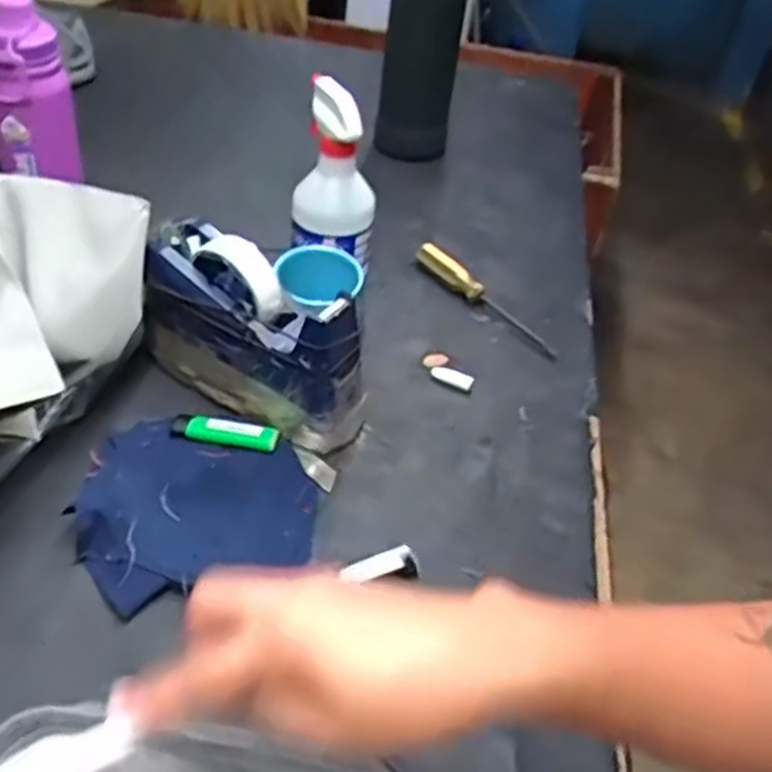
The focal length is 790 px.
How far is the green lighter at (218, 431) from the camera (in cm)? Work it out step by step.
Opposite edges: (172, 423), (278, 441)
Physical span ~ 8.3 cm
Span in the image = sqrt((278 - 172)**2 + (441 - 423)**2) = 108 px
Depth = focal length * physical span / span in the image = 790 * 8.3 / 108 = 60.7 cm
